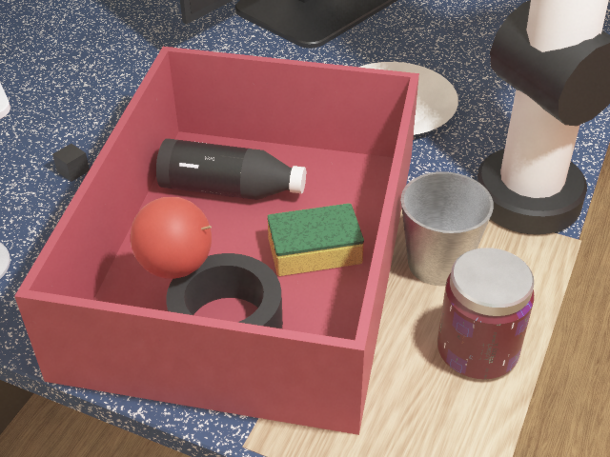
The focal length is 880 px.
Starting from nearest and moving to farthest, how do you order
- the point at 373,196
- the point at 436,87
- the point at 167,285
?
1. the point at 167,285
2. the point at 373,196
3. the point at 436,87

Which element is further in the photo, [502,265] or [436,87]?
[436,87]

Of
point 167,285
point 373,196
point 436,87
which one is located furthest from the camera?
point 436,87

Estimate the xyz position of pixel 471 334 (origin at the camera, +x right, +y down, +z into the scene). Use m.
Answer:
(0.148, 0.095, 0.785)

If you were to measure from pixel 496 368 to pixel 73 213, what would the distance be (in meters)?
0.418

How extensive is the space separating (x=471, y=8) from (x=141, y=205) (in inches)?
24.46

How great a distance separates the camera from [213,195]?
1.017 metres

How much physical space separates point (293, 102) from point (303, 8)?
0.326m

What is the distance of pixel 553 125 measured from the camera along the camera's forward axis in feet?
2.931

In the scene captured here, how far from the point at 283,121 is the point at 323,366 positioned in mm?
413

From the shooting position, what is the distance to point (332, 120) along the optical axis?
104.5 centimetres

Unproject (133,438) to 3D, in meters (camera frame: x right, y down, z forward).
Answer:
(-0.332, 0.408, 1.713)

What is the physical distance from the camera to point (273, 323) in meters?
0.829

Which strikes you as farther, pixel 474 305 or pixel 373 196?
pixel 373 196

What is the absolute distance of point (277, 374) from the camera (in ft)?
2.459

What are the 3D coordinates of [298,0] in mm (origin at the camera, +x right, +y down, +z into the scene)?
(-9, -343, 1328)

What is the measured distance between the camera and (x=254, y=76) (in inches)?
40.34

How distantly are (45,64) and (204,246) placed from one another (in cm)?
53.7

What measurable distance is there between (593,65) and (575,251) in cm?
21.7

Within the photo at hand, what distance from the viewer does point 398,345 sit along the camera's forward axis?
2.822 ft

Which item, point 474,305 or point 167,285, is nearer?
point 474,305

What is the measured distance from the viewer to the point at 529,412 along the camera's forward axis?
5.733 ft

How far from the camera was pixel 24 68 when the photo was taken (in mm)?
1219
